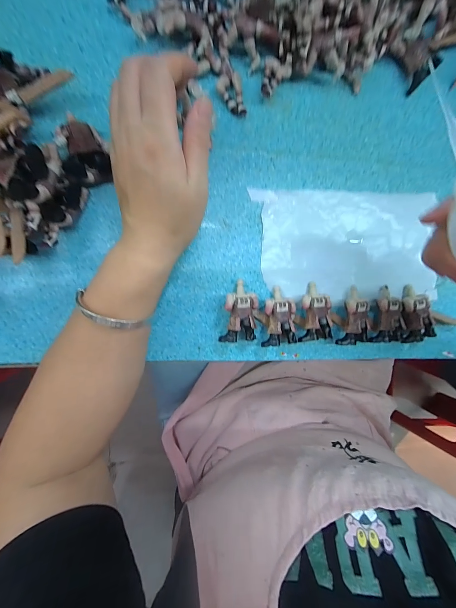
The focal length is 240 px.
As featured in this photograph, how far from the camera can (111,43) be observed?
8.35 inches

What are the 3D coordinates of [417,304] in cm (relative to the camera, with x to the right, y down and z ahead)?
(20.2, 0.1, 25.8)

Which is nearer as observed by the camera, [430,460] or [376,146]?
[376,146]

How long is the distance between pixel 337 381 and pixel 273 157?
1.148 feet

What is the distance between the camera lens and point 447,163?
25.7cm

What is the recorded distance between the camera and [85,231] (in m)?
0.23

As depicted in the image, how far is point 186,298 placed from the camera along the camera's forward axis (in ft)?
0.81

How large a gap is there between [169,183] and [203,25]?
15.2 cm

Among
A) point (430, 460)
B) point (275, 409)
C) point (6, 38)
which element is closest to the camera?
point (6, 38)

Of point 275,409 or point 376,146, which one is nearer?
point 376,146

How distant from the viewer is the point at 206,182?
184 mm

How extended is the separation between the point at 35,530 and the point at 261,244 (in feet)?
0.94

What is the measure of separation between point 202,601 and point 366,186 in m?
0.36

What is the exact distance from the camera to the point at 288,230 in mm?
249

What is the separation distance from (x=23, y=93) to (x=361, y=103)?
0.984 feet

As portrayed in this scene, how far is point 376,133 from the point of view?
0.25 m

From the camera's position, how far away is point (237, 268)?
0.809ft

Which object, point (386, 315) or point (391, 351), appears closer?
point (386, 315)

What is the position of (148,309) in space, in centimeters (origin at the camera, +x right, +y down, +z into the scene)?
(-6.8, 0.5, 20.8)

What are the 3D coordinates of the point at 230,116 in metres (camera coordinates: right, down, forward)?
(0.002, -0.178, 0.230)

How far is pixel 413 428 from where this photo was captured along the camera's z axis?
0.85 meters

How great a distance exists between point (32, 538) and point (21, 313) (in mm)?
172

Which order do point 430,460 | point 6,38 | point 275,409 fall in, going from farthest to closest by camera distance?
point 430,460, point 275,409, point 6,38
